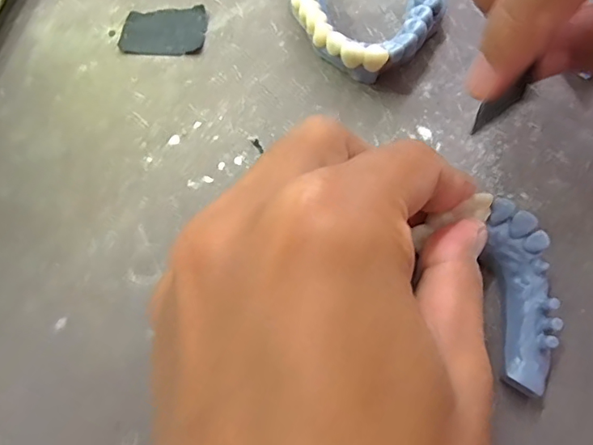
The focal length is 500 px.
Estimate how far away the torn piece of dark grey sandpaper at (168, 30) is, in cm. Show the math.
Opposite edges: (119, 38), (207, 29)
Real size ≈ 3.6 cm
Apparent size = √((207 − 119)² + (38 − 29)²) = 88 px
Distance = focal length × real size / apparent size = 500 × 3.6 / 88 = 20.5 cm
